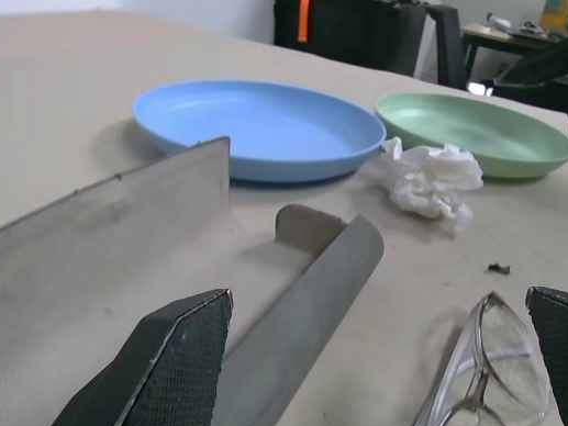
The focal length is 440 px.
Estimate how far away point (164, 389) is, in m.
0.067
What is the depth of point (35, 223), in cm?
14.0
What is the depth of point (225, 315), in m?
0.097
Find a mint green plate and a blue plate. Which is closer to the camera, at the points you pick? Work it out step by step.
Mint green plate: pixel (512, 145), depth ~ 45.2 cm
Blue plate: pixel (314, 131), depth ~ 38.4 cm
Comparison: 38.4 < 45.2
Closer to the camera: blue plate
